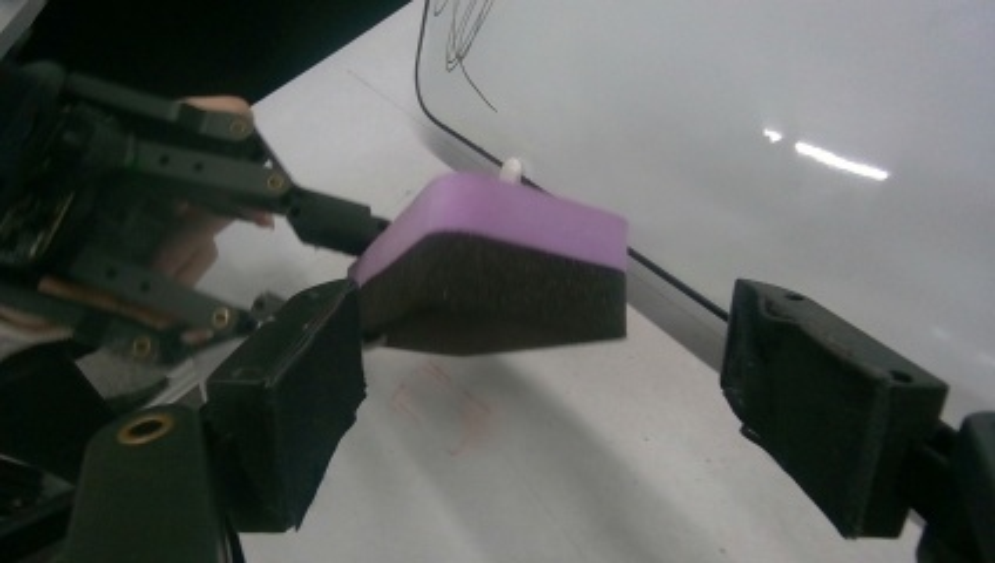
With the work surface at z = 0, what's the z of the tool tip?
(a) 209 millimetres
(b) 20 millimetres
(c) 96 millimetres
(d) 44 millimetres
c
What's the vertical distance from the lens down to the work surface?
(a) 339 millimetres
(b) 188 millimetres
b
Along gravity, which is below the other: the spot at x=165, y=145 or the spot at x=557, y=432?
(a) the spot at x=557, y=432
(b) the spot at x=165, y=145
a
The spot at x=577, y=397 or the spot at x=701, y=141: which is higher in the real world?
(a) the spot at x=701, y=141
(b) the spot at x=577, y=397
a
